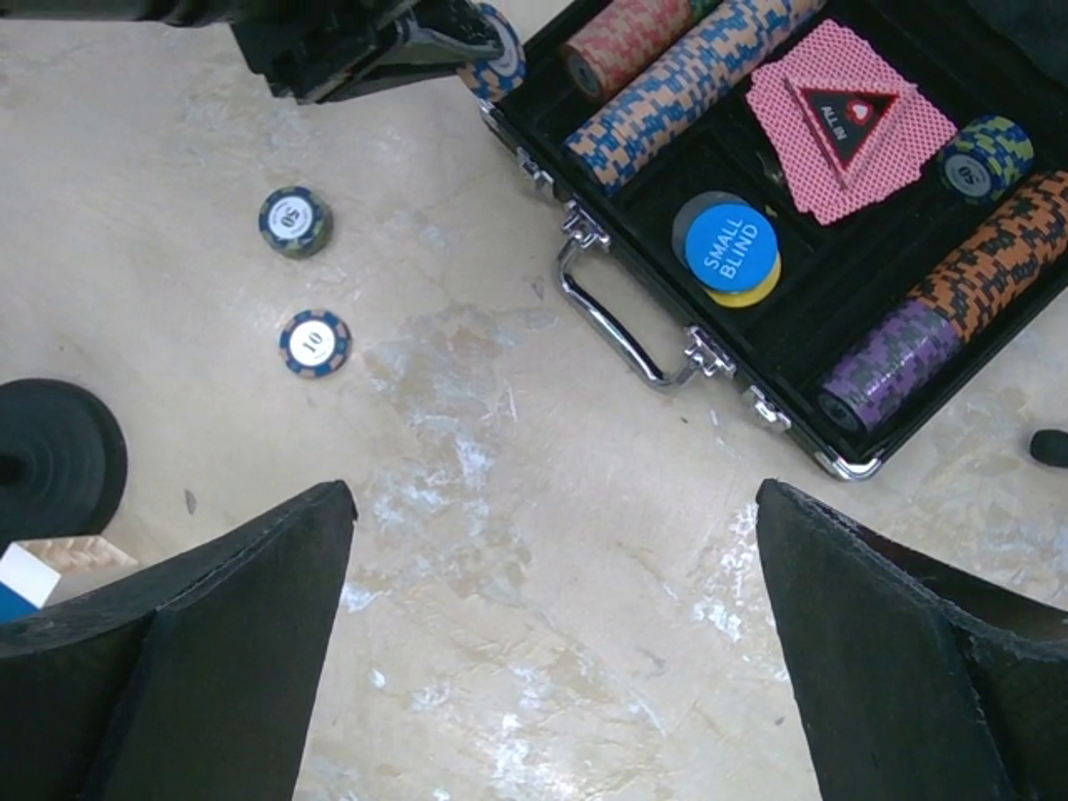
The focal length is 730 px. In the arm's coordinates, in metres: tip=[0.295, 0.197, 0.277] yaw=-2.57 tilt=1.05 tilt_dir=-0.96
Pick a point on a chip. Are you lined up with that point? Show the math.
Chip: pixel (316, 341)
Spot straight below the gripper: (585, 569)
Offset right in the image ~ -0.154 m
Offset up in the image ~ 0.130 m
Image right, in the arm's axes = (cos(yaw), sin(yaw)) = (cos(-2.57), sin(-2.57)) = (-0.841, -0.541)
Image up, in the arm's axes = (-sin(yaw), cos(yaw)) = (0.541, -0.841)
Move = offset right * image right + offset up * image up = -0.154 * (-0.841, -0.541) + 0.130 * (0.541, -0.841) = (0.200, -0.026) m
Goal = tip + move = (0.295, 0.197) + (0.200, -0.026) = (0.495, 0.171) m
Distance to move = sqrt(0.200**2 + (-0.026)**2) = 0.202 m
Lined up (within 0.02 m)? 0.202 >= 0.02, so no
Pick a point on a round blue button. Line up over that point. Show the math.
Round blue button: pixel (733, 242)
Spot straight below the gripper: (585, 569)
Offset right in the image ~ 0.084 m
Offset up in the image ~ 0.173 m
Image right, in the arm's axes = (cos(yaw), sin(yaw)) = (cos(-2.57), sin(-2.57)) = (-0.841, -0.541)
Image up, in the arm's axes = (-sin(yaw), cos(yaw)) = (0.541, -0.841)
Move = offset right * image right + offset up * image up = 0.084 * (-0.841, -0.541) + 0.173 * (0.541, -0.841) = (0.023, -0.191) m
Goal = tip + move = (0.295, 0.197) + (0.023, -0.191) = (0.318, 0.006) m
Distance to move = sqrt(0.023**2 + (-0.191)**2) = 0.192 m
Lined up before moving (within 0.02 m)? 0.192 >= 0.02, so no
